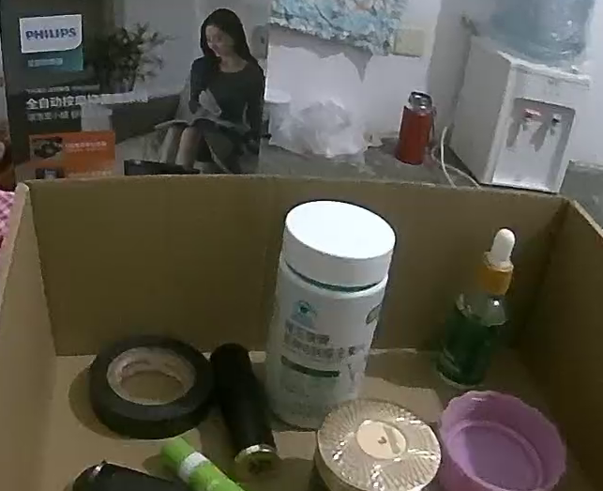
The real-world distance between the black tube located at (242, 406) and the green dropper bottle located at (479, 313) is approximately 0.144 meters.
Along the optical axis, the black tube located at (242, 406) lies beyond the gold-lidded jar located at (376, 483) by 0.054 meters.
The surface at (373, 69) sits 1.888 meters from the camera.
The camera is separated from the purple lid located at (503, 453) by 0.358 meters.
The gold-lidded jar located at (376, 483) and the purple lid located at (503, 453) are 0.107 meters apart.
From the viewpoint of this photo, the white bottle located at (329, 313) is 0.320 meters away.
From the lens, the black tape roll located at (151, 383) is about 0.358 meters away.
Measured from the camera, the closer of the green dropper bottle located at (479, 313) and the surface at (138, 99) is the green dropper bottle located at (479, 313).
